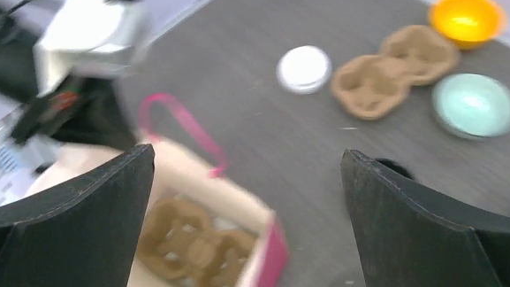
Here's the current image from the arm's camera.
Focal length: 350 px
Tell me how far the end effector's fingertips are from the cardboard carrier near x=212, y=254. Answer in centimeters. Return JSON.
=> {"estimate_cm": 37.2}
